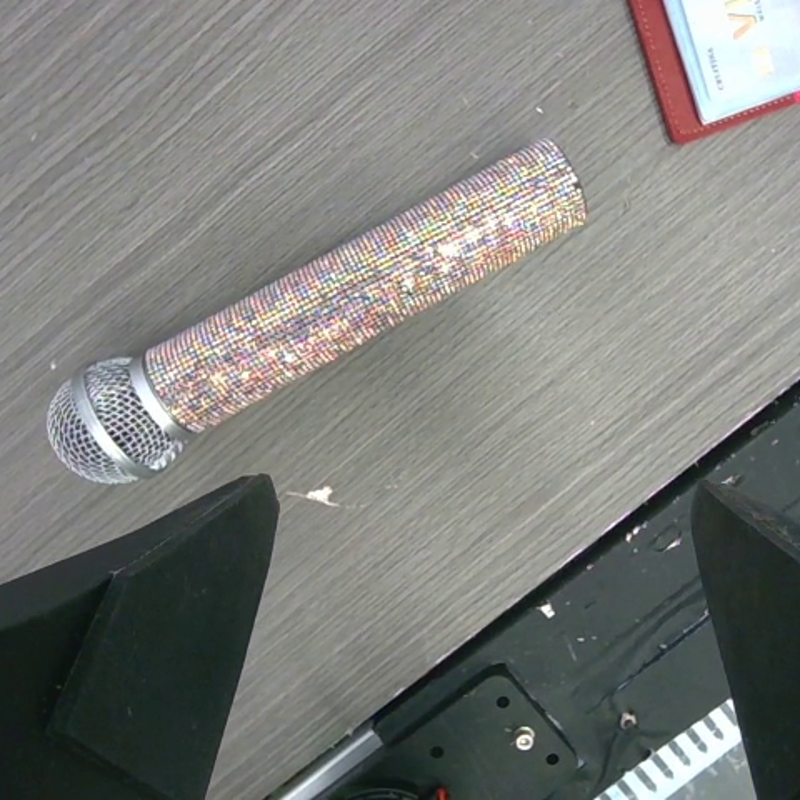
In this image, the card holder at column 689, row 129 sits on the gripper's right.
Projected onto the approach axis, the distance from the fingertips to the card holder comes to 21.4 centimeters.
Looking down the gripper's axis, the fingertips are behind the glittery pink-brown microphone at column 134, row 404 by 9.3 centimeters.
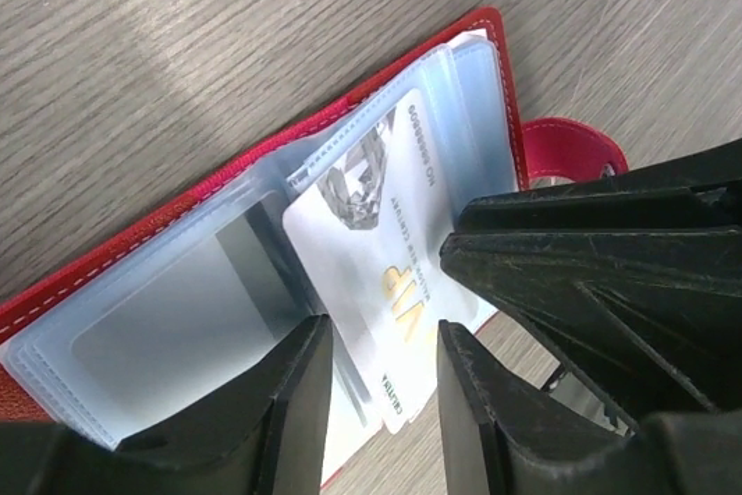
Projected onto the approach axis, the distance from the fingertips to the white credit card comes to 2.3 centimeters.
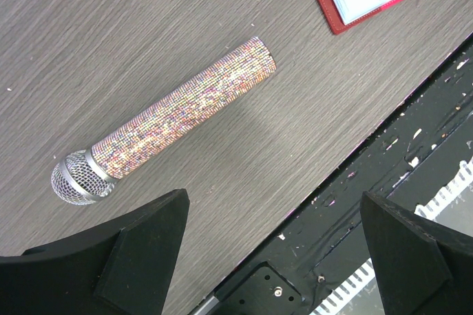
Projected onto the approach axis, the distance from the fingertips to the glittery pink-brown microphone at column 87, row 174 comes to 7.3 centimeters.
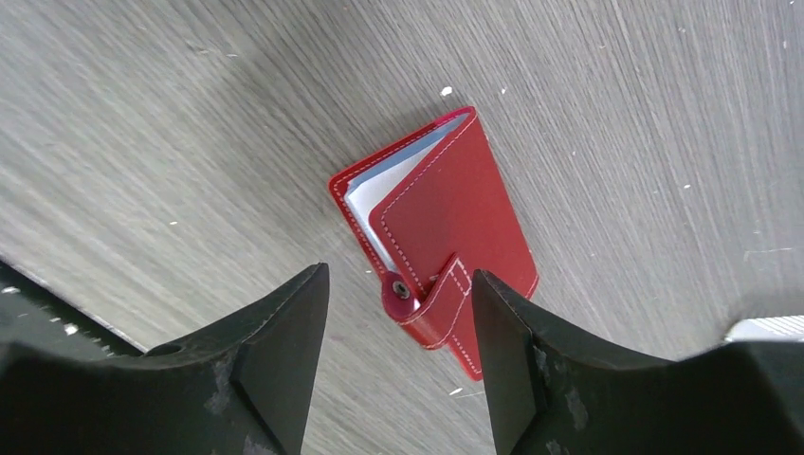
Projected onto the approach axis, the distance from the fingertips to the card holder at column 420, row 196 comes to 2.9 centimeters.
